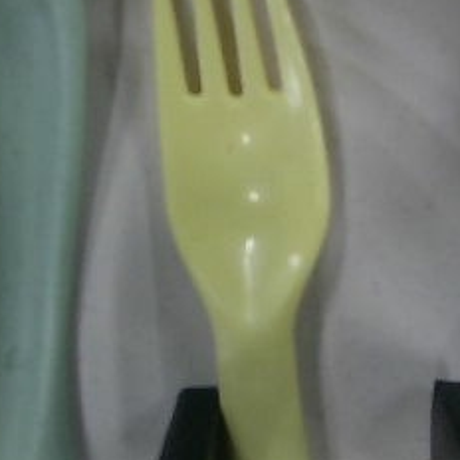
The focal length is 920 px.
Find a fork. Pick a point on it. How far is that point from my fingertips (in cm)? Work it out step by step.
Where the fingertips would meet: pixel (330, 445), depth: about 16.0 cm
Fork: pixel (240, 125), depth: about 14.0 cm
Ahead = object depth - fingertip depth = 14.0 - 16.0 = -2.0 cm
Right of the fingertips: about -1.5 cm
Down from the fingertips: about -5.6 cm
Straight-line distance = sqrt(ahead^2 + right^2 + down^2) = sqrt((-2.0)^2 + (-1.5)^2 + (-5.6)^2) = 6.1 cm
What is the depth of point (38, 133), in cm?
14.1
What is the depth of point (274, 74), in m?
0.139
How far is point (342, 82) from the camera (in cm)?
14.3
